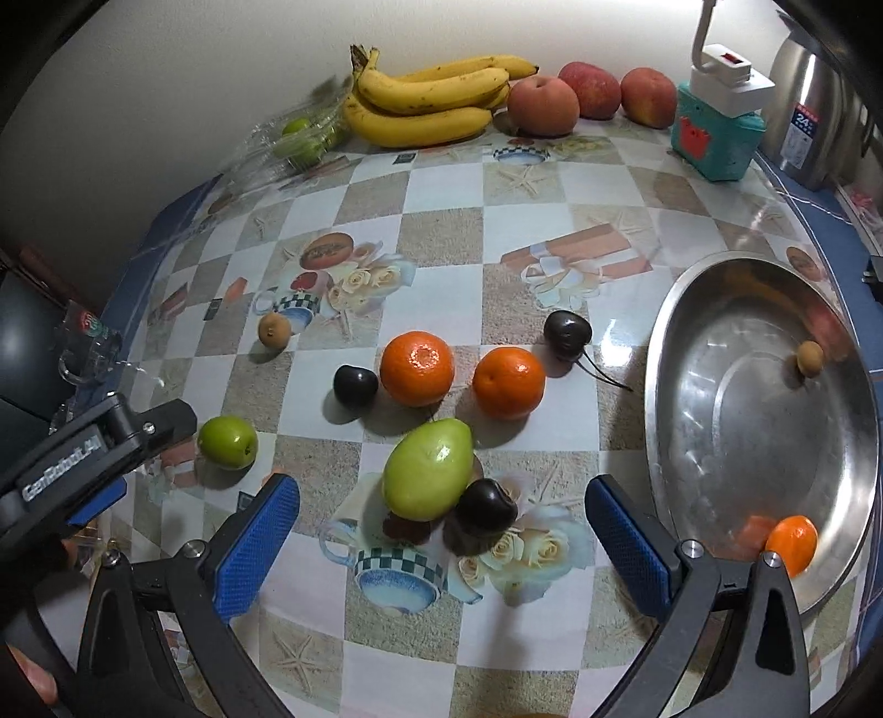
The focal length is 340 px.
**To widen the gap between the larger green fruit at <427, 472> and the small brown fruit at <274, 330> by nudging only the small brown fruit at <274, 330>, which side of the small brown fruit at <274, 330> do you touch, left or right, in the camera's view?**
Right

**In a NumPy image array indexed as img[row, col] with row 0 at the top, is the row index of the larger green fruit at <427, 472> larger than that of the small brown fruit at <274, 330>?**
Yes

**Suppose the robot spins its wrist half a turn around the camera's viewing axis. Would the larger green fruit at <427, 472> then appear left or right of the small brown fruit at <274, 330>?**
Left

**If this scene were split into depth-ordered layers for compositing, would the layer for the larger green fruit at <427, 472> sit below the layer for the small brown fruit at <274, 330>?**
No

